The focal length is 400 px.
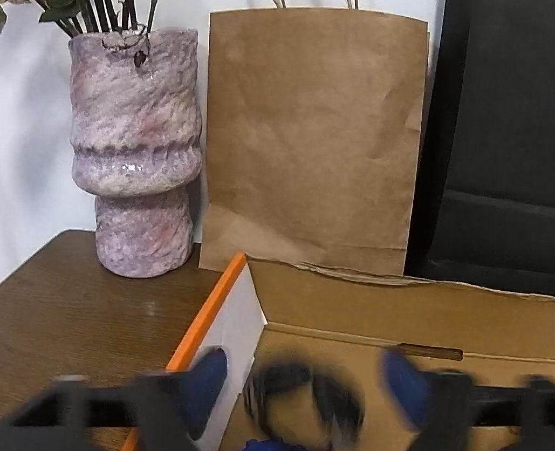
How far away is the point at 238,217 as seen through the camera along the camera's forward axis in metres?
0.41

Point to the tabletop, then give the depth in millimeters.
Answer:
[37, 305], 339 millimeters

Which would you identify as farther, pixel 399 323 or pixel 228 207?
pixel 228 207

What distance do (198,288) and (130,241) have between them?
0.08 metres

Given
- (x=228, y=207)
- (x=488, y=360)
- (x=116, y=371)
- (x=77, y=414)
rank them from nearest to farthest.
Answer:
(x=77, y=414), (x=116, y=371), (x=488, y=360), (x=228, y=207)

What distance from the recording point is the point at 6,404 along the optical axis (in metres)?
0.23

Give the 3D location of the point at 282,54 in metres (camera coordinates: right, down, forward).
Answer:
(0.003, -0.155, 0.341)

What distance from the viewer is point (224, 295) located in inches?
10.25

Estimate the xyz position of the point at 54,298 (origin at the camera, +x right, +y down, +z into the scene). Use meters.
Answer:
(-0.223, 0.068, 0.352)

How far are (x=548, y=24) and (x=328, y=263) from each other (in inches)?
11.52

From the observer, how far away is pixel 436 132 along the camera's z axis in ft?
1.08

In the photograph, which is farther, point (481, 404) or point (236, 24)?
point (236, 24)

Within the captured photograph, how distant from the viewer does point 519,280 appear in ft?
1.05

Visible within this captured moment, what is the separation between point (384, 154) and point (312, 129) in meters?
0.07

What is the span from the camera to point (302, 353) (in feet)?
1.00

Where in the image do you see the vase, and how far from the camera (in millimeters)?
(139,148), 327 millimeters

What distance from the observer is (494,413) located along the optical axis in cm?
8.0

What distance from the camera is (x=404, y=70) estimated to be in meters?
0.32

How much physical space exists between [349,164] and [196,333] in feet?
0.68
